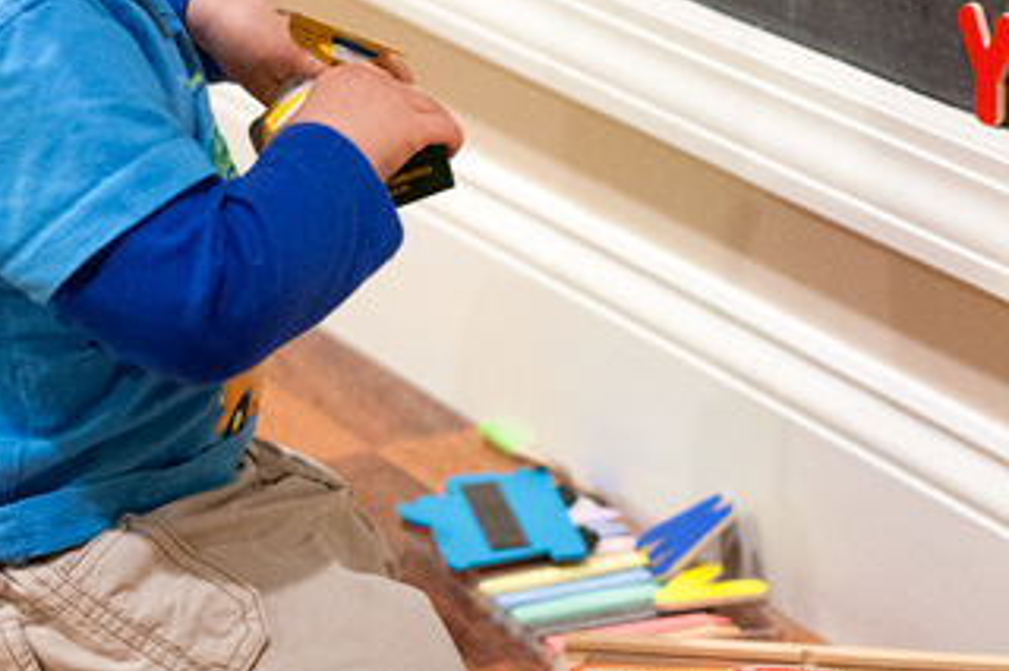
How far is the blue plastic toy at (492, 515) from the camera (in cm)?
147.9
